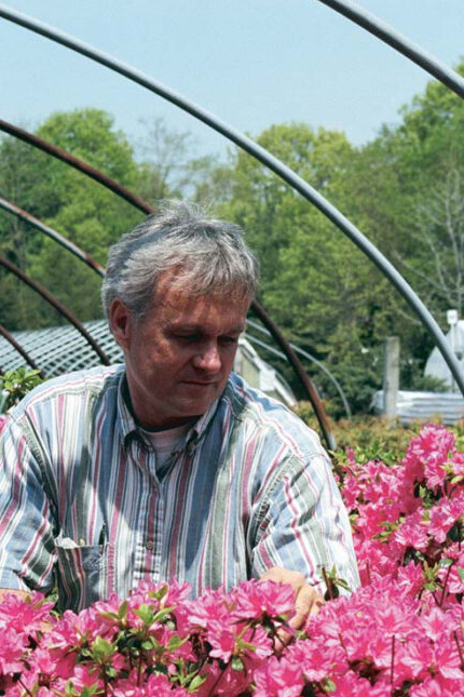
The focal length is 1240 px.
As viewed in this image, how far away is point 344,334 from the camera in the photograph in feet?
123

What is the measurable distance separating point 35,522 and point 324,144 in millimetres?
50664

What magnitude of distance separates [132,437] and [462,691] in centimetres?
112

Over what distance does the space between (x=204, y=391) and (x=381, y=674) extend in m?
0.93

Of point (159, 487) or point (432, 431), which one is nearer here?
point (159, 487)

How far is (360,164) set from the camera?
50301 millimetres

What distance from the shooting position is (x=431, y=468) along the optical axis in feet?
11.0

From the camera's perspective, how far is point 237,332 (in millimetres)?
2543

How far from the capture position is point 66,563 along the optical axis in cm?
258

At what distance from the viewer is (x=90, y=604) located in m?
2.56

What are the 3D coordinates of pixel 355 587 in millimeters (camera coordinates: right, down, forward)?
(244, 471, 2418)

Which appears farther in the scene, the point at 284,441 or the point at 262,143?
the point at 262,143

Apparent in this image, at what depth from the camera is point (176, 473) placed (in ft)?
8.46

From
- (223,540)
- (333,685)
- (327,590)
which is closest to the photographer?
(333,685)

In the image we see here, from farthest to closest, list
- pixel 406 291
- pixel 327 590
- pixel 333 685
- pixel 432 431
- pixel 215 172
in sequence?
pixel 215 172, pixel 406 291, pixel 432 431, pixel 327 590, pixel 333 685

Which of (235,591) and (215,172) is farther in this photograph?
(215,172)

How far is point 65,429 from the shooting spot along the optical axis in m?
2.64

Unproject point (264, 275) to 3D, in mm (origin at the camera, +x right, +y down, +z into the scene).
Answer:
(1352, -3000, 51035)

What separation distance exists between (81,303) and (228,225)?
37686mm

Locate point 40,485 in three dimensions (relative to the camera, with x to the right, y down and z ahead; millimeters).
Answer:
(-405, 289, 2605)

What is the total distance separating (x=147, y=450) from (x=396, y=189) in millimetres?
46441

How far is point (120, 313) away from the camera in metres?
2.64

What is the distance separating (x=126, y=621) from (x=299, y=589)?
0.38 meters
